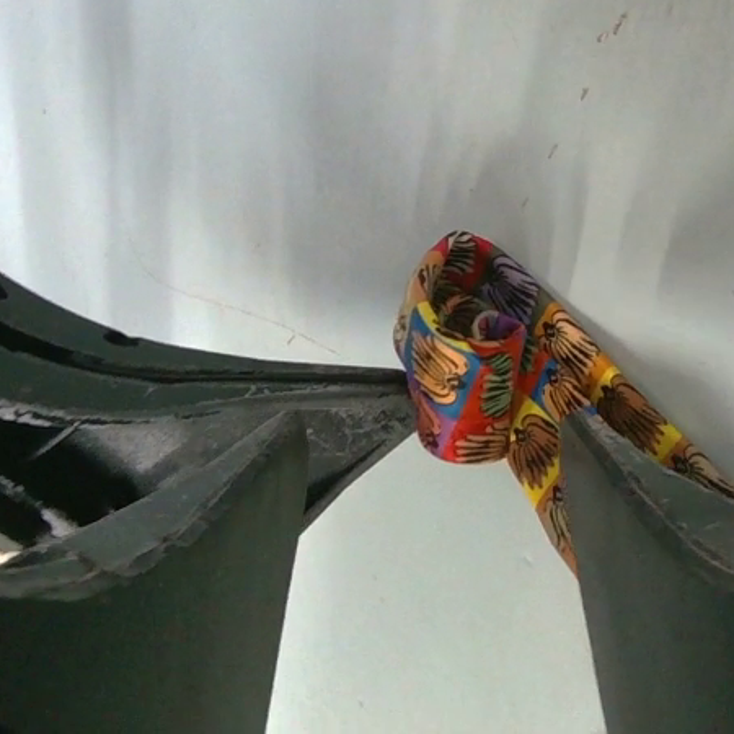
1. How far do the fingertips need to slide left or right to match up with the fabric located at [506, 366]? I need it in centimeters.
Right by 1.8 centimeters
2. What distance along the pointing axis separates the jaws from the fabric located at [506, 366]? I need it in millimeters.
Roughly 20 millimeters
